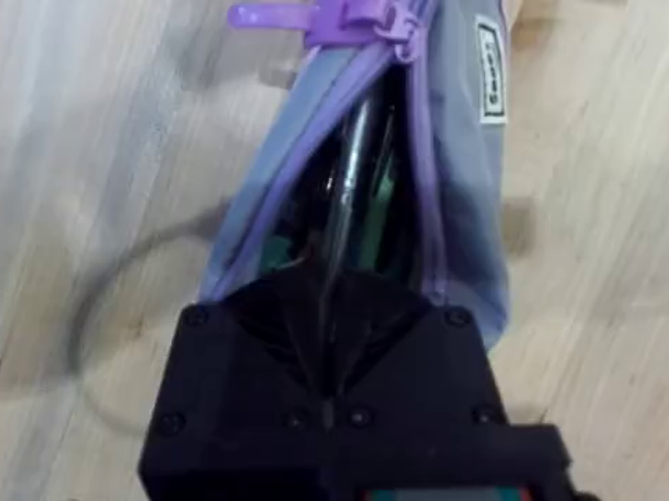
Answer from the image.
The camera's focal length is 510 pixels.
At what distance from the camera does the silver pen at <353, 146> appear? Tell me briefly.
Looking through the camera, the silver pen at <353, 146> is about 18.8 cm away.
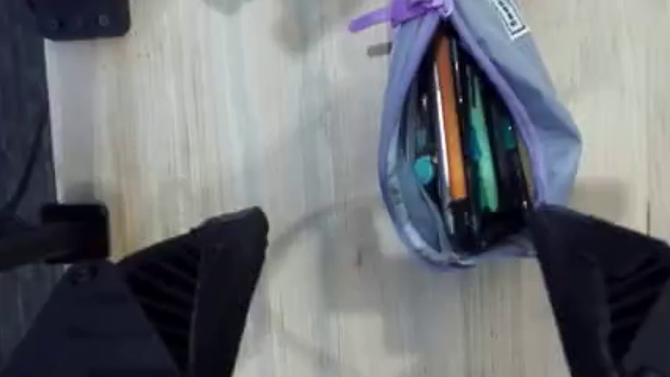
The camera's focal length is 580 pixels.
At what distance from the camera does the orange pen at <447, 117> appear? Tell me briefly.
Looking through the camera, the orange pen at <447, 117> is about 37.3 cm away.
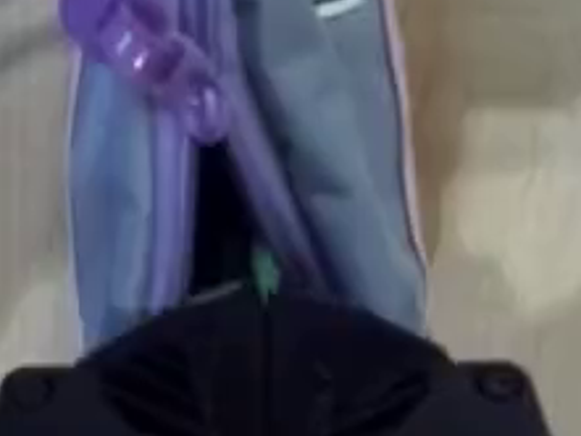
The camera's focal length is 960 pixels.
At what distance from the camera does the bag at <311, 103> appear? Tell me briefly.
Looking through the camera, the bag at <311, 103> is about 19.9 cm away.
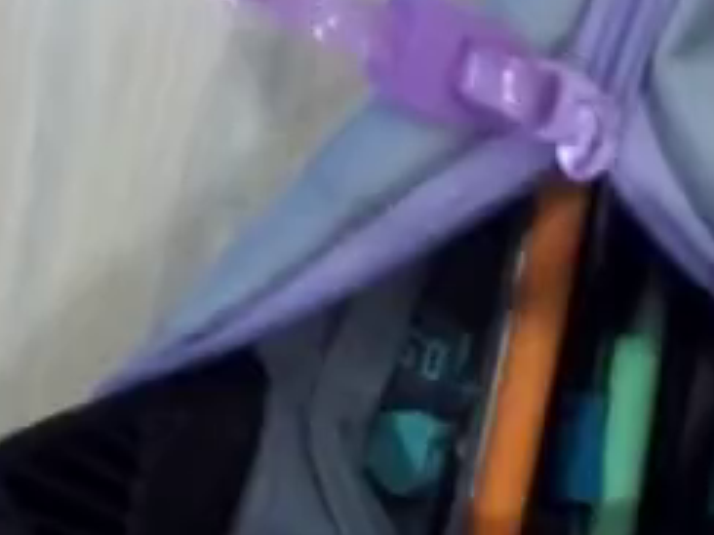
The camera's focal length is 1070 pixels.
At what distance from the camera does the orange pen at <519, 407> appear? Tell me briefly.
Looking through the camera, the orange pen at <519, 407> is about 20.5 cm away.
